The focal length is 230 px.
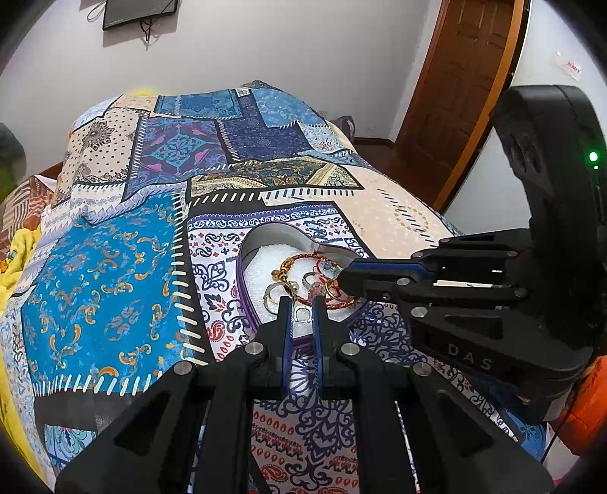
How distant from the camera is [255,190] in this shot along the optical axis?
257 mm

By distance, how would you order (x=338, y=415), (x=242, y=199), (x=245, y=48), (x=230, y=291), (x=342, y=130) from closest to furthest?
1. (x=338, y=415)
2. (x=230, y=291)
3. (x=242, y=199)
4. (x=245, y=48)
5. (x=342, y=130)

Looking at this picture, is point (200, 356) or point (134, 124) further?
point (134, 124)

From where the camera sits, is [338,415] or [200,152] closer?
[338,415]

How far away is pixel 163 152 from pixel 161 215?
9.32 inches

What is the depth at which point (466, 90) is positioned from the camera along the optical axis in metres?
1.131

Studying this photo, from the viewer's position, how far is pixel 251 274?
0.157 m

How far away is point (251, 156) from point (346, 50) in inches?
56.55

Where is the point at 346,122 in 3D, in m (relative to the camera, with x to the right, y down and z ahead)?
(0.288, -0.840, 1.431)

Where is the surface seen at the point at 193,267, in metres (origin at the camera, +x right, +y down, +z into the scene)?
(-0.087, 0.018, 0.169)

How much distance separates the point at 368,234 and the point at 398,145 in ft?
6.865

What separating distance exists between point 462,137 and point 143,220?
6.254 feet

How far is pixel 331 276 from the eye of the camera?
174 millimetres

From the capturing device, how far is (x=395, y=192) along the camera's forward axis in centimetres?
34.3

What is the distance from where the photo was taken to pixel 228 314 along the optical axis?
0.524ft

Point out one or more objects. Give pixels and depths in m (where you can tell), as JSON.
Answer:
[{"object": "patchwork bedspread", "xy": [114, 266], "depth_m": 0.162}, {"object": "heart-shaped tin box", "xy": [266, 236], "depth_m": 0.181}, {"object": "small silver ring", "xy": [302, 314]}, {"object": "wooden door", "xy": [455, 95], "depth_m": 1.229}]

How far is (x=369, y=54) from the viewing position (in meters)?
1.241

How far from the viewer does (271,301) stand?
0.474 feet
